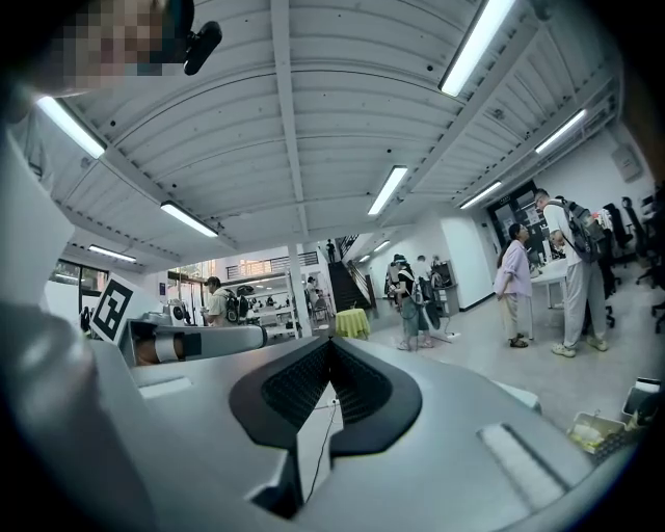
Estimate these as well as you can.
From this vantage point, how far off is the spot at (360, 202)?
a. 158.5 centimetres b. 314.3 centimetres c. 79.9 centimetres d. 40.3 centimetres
b.
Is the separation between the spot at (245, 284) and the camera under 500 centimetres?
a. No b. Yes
b.
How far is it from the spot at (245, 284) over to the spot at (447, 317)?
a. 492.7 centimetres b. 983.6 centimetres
a.
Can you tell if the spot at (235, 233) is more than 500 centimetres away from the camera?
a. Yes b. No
b.
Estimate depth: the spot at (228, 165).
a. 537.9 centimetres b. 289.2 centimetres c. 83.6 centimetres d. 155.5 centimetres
d.
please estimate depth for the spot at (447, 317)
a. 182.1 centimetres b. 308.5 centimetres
b.
